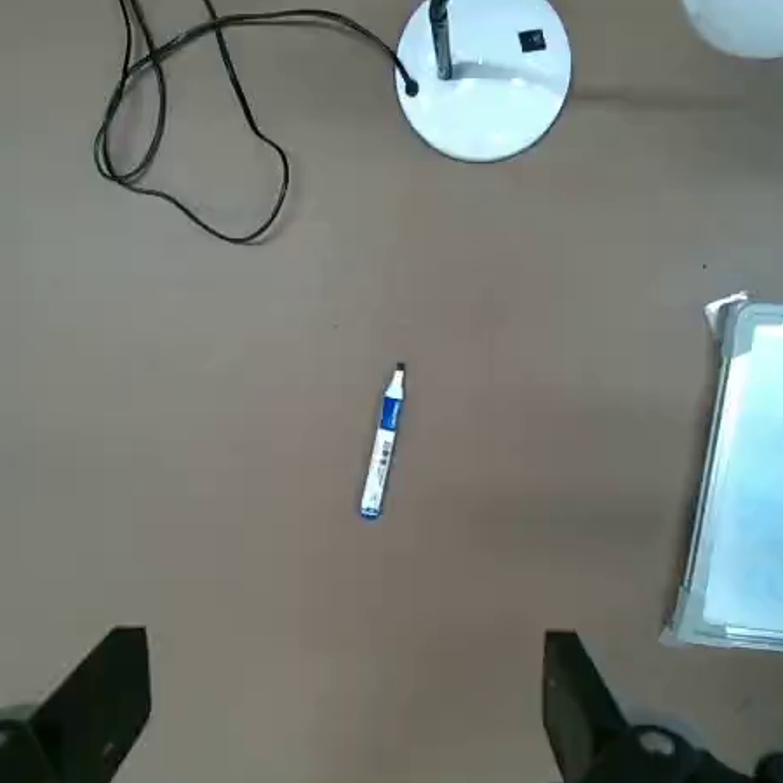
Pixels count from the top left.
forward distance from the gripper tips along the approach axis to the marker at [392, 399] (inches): 16.6
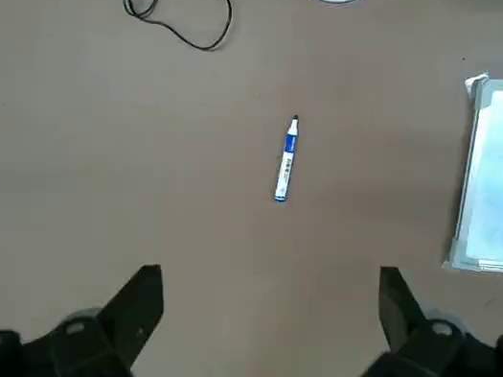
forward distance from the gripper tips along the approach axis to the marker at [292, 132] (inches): 16.4
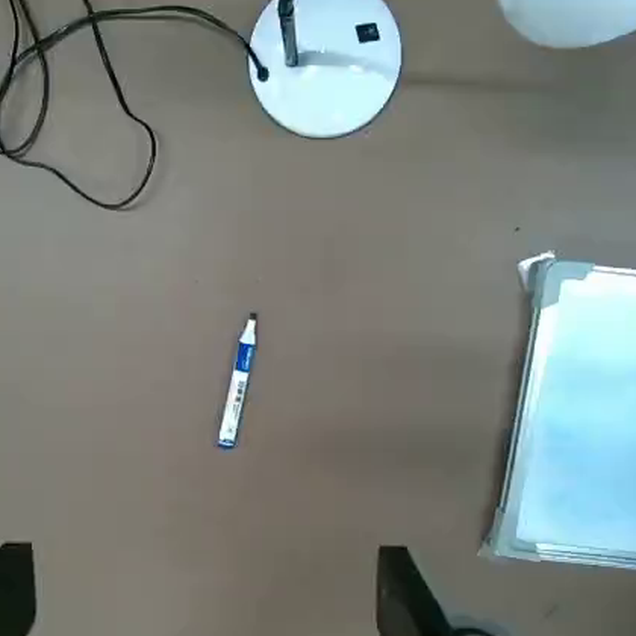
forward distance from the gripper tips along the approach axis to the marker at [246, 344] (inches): 16.6
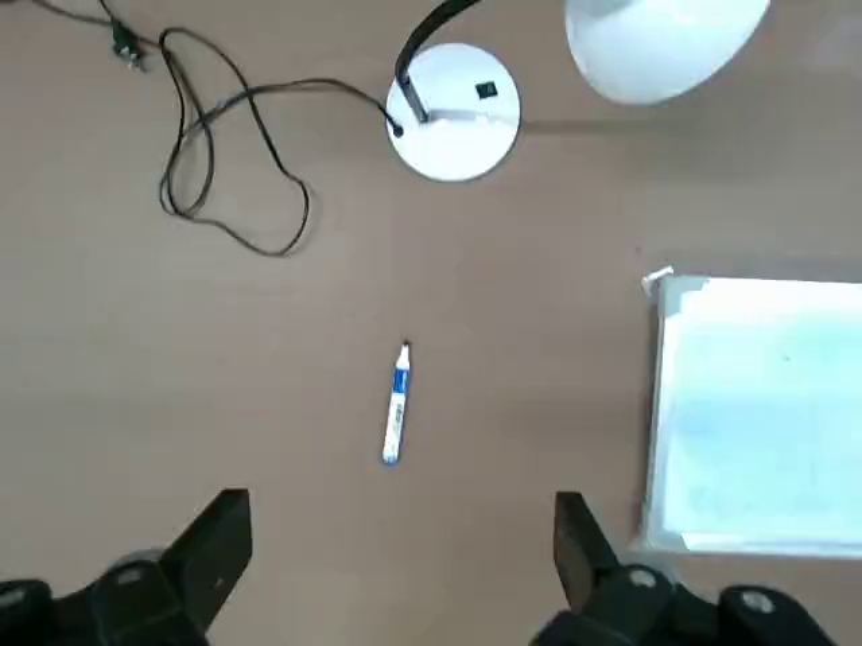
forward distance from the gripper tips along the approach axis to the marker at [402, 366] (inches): 15.9
